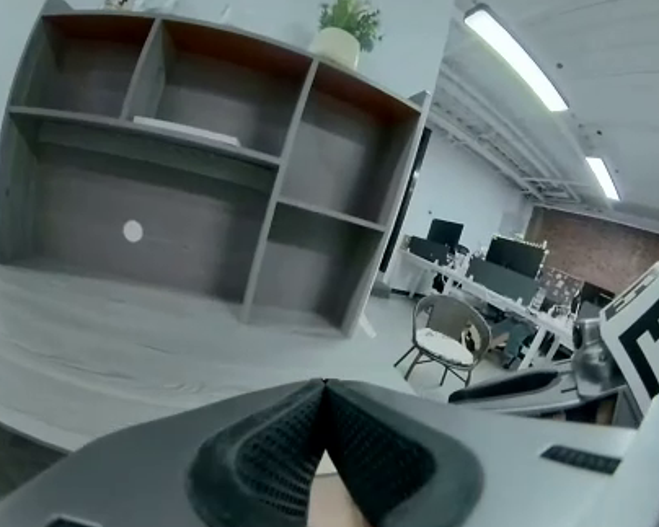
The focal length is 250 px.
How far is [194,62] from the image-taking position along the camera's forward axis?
40.6cm

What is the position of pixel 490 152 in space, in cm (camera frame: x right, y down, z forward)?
(272.7, -186.9, 357.2)

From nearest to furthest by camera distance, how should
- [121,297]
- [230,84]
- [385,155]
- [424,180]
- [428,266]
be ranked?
1. [121,297]
2. [230,84]
3. [385,155]
4. [428,266]
5. [424,180]

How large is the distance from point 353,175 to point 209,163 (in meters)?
0.34

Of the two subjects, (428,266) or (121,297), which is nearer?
(121,297)

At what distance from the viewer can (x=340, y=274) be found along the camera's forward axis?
0.66 metres

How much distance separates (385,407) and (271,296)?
56.2 cm

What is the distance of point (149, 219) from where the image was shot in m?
0.48

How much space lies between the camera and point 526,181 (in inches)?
156.32

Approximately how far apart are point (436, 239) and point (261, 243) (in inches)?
129.07

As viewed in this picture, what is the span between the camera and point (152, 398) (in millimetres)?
243

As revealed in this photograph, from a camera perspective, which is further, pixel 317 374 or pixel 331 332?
pixel 331 332

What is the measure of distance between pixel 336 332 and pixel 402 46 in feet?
2.55

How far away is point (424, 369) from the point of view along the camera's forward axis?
1.95 m

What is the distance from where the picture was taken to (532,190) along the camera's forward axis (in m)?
4.06

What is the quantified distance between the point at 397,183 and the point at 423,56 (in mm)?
422

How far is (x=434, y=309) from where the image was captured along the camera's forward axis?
1682 mm

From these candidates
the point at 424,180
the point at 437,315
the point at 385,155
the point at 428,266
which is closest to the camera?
the point at 385,155

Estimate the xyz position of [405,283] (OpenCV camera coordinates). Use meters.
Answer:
(1.246, 0.322, 3.961)

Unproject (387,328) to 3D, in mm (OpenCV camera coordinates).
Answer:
(639, 719, 2637)

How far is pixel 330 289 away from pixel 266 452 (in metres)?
0.60

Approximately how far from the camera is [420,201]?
3.70m
